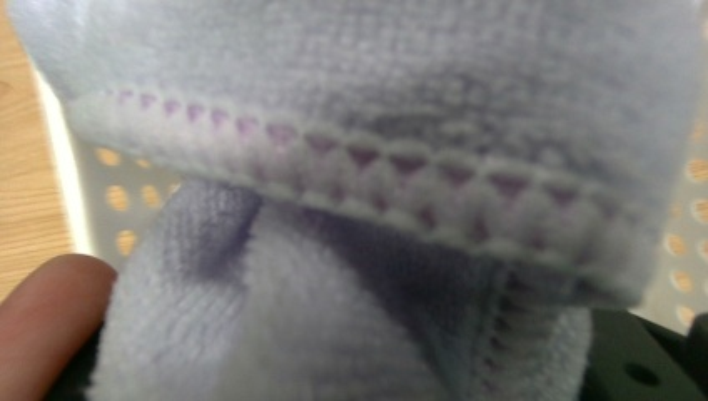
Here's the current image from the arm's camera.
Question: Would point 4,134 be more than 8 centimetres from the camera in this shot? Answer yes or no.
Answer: yes

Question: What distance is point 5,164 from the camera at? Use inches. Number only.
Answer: 8

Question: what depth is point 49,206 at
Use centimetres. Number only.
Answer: 20

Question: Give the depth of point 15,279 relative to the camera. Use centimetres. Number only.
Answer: 20

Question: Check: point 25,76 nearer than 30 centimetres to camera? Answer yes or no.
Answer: yes

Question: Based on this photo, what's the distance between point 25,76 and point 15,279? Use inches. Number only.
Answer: 4

